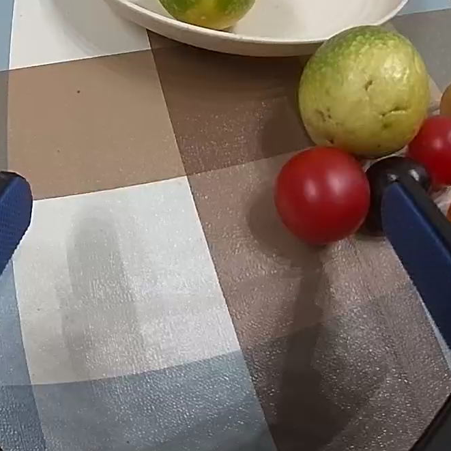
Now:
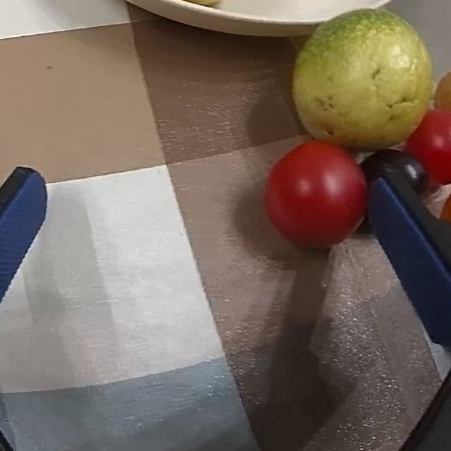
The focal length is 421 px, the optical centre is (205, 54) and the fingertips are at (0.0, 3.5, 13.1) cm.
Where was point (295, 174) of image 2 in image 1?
[301, 179]
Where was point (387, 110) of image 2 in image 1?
[380, 119]
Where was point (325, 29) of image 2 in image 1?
[325, 47]
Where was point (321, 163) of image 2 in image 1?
[324, 168]
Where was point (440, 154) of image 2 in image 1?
[440, 156]
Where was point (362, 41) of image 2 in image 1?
[356, 56]
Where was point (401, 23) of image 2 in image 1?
[395, 37]
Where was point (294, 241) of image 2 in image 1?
[304, 240]
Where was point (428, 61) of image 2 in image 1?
[422, 71]
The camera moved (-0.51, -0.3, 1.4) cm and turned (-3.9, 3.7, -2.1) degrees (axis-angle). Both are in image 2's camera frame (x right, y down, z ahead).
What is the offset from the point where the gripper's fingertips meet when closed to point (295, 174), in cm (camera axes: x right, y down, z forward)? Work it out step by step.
In image 1: (301, 179)
Lens distortion: small
Without the rotation = (301, 179) rotated by (3.9, -3.7, 2.1) degrees = (267, 150)
Shift in x = 267 - 295 = -28 px
Pixels from centre = 267 - 205 = 62 px
Depth = (focal length · move right - pixels from centre · move ahead) / shift = (421 · (-0.51) - 62 · 1.4) / (-28) = (-214.71 - 86.8) / (-28) = -301.51 / (-28) = 10.8 cm
Right of the camera ≈ 2.4 cm
Down from the camera ≈ 3.2 cm
Offset = (right, down, depth) - fingertips = (2.4, 3.2, 10.8) - (0.0, 3.5, 13.1) = (2.4, -0.3, -2.3) cm
Between the fingers? maybe
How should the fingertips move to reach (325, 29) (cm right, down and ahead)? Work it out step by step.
In image 1: (325, 47)
Lens distortion: small
Without the rotation = (325, 47) rotated by (3.9, -3.7, 2.1) degrees = (297, 22)
Shift in x = 297 - 325 = -28 px
Pixels from centre = 297 - 205 = 92 px
Depth = (focal length · move right - pixels from centre · move ahead) / shift = (421 · (-0.51) - 92 · 1.4) / (-28) = (-214.71 - 128.8) / (-28) = -343.51 / (-28) = 12.3 cm
Right of the camera = (x - centre x) · depth / focal length = (325 - 205) · 12.3 / 421 = 3.5 cm
Down from the camera = (y - centre y) · depth / focal length = (29 - 54) · 12.3 / 421 = -0.7 cm
Offset = (right, down, depth) - fingertips = (3.5, -0.7, 12.3) - (0.0, 3.5, 13.1) = (3.5, -4.2, -0.8) cm
Between the fingers? no
